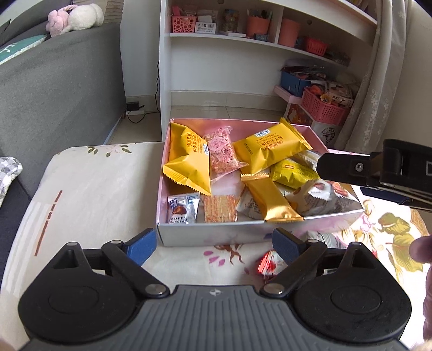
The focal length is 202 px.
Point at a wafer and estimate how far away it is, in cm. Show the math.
Position in the image: (220, 208)
Endpoints: (203, 208), (235, 208)
Apparent size = 235 - 203 = 32 px
Actual size ≈ 3.6 cm
Depth = focal length × actual size / apparent size = 202 × 3.6 / 32 = 22.7 cm
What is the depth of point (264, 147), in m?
0.273
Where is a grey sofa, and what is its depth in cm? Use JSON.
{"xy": [54, 94], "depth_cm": 34.2}
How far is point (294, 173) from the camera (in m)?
0.267
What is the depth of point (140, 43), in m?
0.763
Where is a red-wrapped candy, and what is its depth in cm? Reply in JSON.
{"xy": [268, 265], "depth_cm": 17.5}
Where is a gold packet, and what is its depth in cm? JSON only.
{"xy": [270, 201], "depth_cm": 21.2}
